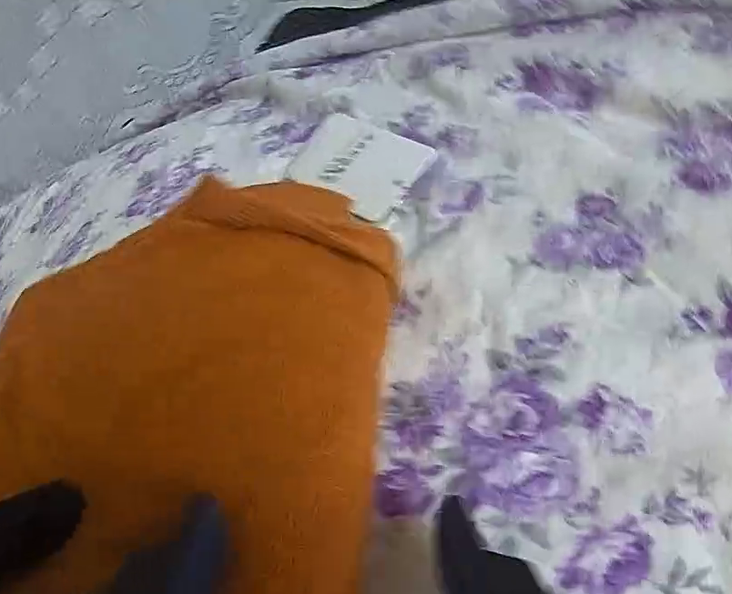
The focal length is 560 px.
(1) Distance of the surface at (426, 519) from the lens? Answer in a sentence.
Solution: The estimated depth of the surface at (426, 519) from the camera is 13.7cm.
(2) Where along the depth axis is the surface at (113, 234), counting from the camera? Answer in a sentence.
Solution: The surface at (113, 234) has a depth from the camera of 33.4cm.
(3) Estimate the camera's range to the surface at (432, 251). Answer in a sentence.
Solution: The z-distance from the camera to the surface at (432, 251) is 22.2cm.
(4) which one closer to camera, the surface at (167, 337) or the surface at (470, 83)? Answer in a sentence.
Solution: Comparing the surface at (167, 337) and the surface at (470, 83), the smaller distance from the camera belongs to the surface at (167, 337).
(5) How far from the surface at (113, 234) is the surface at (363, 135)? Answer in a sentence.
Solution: A string stretched from the surface at (363, 135) to the surface at (113, 234) would measure 17.1cm.
